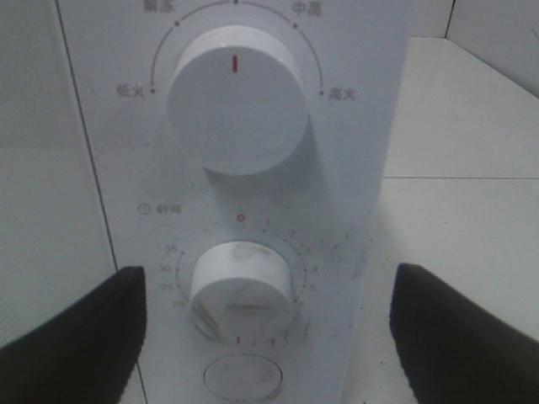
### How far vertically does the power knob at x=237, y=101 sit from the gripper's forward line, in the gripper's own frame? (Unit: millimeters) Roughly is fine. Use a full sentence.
In the tool frame, the up-or-down offset from the tool line to the power knob at x=237, y=101 is 54 mm up.

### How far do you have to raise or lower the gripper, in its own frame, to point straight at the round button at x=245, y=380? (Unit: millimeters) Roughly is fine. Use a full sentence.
Relative to where the jaws point in the wrist view, the round button at x=245, y=380 is 81 mm down.

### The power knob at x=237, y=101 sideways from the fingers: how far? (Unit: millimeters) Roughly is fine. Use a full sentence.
With respect to the gripper tips, the lateral displacement of the power knob at x=237, y=101 is 8 mm to the left.

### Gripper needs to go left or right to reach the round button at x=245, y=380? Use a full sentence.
Compared with the jaws, the round button at x=245, y=380 is off to the left.

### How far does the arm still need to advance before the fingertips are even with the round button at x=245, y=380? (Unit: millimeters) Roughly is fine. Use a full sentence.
The remaining forward travel before the fingers are even with the round button at x=245, y=380 is 49 mm.

